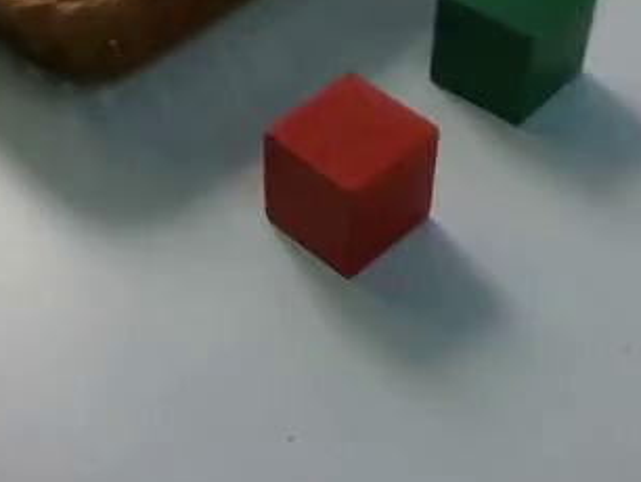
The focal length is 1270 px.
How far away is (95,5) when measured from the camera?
52.4cm

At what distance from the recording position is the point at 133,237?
1.719 ft

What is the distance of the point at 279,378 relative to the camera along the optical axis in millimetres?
476

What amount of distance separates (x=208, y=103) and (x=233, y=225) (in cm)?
7.6

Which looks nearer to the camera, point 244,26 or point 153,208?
point 153,208

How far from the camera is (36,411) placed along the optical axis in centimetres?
46.4

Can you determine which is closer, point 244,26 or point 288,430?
point 288,430

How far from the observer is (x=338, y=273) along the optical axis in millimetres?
511

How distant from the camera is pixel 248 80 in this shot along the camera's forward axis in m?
0.59

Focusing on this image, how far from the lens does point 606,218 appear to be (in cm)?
53.2

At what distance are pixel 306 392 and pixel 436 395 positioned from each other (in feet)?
0.16

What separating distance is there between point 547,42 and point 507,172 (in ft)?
0.18

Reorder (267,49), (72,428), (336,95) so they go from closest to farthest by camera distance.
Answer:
(72,428) → (336,95) → (267,49)

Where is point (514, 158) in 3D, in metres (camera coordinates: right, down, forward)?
(0.083, -0.035, 0.556)

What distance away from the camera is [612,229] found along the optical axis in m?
0.53

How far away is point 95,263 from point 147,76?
116mm

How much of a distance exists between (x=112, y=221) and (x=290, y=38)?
138 millimetres

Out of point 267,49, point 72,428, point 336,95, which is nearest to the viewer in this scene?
point 72,428

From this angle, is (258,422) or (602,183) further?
(602,183)

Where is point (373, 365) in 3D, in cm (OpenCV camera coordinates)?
(2.0, 4.7, 48.0)

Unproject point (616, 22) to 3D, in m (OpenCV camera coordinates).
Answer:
(0.138, -0.102, 0.619)

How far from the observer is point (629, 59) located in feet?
1.97

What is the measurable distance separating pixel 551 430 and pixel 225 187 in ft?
0.57
